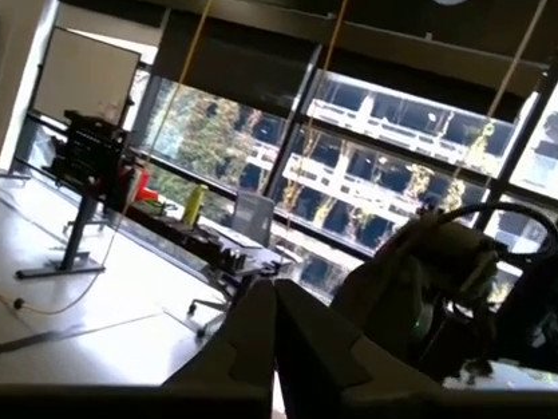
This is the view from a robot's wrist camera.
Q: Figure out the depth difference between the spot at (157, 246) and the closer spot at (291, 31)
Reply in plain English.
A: Behind the spot at (291, 31), at a greater camera distance, sits the spot at (157, 246), by 0.64 meters.
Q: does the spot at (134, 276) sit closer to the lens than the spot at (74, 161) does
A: no
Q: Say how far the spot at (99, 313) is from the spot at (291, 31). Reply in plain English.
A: Measured point to point, the spot at (99, 313) and the spot at (291, 31) are 2.52 meters apart.
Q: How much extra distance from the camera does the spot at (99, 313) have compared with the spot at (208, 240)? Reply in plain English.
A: How much farther the spot at (99, 313) is than the spot at (208, 240) from the camera: 0.42 meters.
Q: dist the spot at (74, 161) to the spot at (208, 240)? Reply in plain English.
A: Straight-line distance, the spot at (74, 161) to the spot at (208, 240): 0.96 meters.
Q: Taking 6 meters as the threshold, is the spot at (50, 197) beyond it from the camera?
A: no
